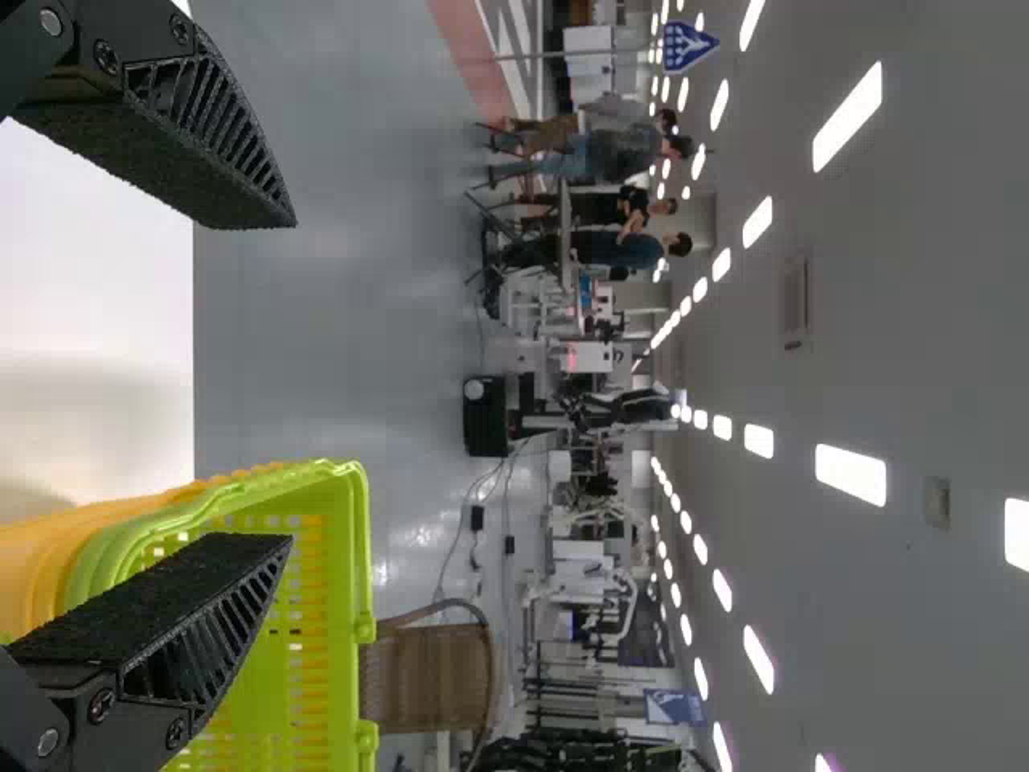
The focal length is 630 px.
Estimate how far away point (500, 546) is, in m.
6.072
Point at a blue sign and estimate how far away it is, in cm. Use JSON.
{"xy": [687, 47], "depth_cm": 539.2}
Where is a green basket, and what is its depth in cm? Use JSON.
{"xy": [286, 714], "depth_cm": 48.0}
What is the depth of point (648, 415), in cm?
448.3
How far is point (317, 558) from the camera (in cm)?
48.0
